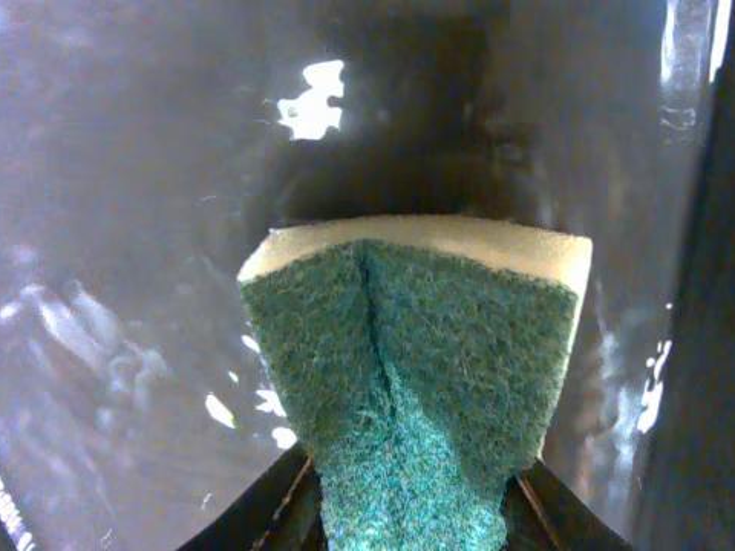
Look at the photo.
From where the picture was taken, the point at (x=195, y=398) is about 0.124 metres away.
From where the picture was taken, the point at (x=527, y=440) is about 0.074 metres away.
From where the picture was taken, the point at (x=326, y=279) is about 0.076 metres away.
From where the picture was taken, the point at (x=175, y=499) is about 0.140 metres away.
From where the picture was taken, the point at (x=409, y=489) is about 0.088 metres away.
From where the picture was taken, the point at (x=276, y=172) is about 0.098 metres away.
